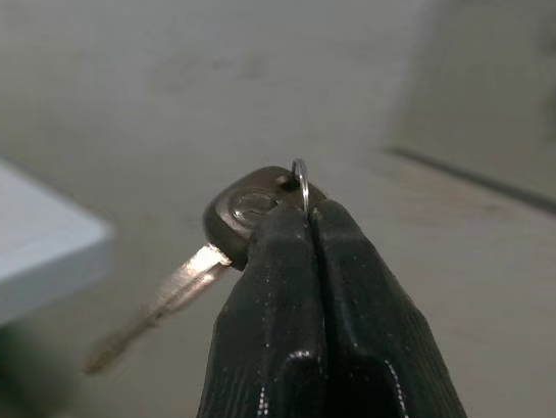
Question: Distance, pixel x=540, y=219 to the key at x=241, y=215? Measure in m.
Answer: approximately 0.274 m

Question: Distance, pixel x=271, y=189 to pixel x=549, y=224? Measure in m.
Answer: approximately 0.266 m

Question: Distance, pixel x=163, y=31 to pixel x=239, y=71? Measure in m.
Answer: approximately 0.121 m

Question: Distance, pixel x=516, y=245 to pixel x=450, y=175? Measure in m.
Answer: approximately 0.070 m

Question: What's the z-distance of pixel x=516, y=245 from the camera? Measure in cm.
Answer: approximately 31.2 cm

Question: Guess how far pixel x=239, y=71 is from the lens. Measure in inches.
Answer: approximately 16.7 in

